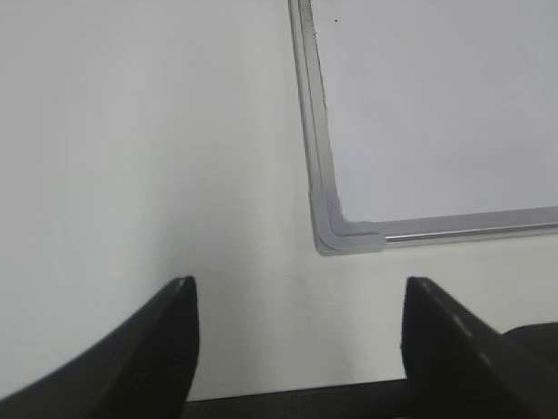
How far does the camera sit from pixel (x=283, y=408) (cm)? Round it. 29cm
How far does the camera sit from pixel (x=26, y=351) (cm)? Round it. 31cm
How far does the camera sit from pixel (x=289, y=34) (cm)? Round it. 39cm
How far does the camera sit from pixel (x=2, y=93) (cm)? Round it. 38cm
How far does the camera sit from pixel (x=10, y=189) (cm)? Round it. 35cm
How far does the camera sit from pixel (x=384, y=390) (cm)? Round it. 29cm
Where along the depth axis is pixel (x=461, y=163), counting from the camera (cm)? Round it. 34cm
